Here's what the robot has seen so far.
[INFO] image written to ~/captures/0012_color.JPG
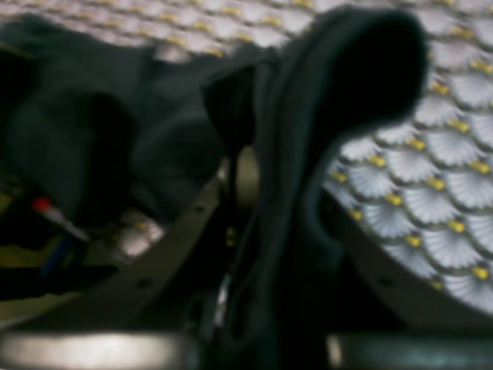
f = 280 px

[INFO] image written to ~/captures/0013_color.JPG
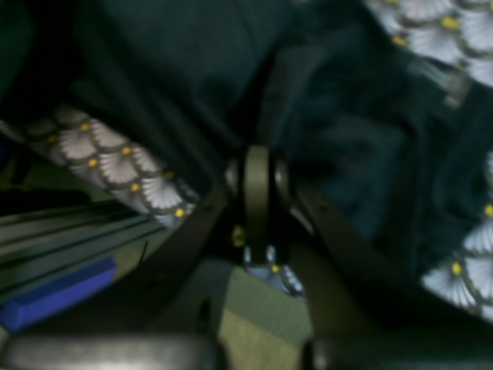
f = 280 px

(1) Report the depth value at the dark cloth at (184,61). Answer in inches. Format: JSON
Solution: {"estimate_in": 6.2}
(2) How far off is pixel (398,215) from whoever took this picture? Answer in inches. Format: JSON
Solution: {"estimate_in": 5.9}
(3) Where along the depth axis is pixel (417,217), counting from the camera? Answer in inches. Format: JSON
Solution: {"estimate_in": 5.9}
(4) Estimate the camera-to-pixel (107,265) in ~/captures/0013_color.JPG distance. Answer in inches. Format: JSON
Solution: {"estimate_in": 15.4}
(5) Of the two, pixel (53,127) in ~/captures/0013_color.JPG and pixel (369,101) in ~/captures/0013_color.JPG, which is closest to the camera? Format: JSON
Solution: {"estimate": "pixel (369,101) in ~/captures/0013_color.JPG"}
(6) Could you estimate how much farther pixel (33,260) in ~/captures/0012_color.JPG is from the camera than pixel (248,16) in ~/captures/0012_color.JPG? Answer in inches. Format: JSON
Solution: {"estimate_in": 36.2}
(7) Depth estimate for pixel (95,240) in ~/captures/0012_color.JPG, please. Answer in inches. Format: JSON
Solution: {"estimate_in": 9.9}
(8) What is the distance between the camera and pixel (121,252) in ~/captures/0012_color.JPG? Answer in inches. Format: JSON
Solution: {"estimate_in": 9.5}
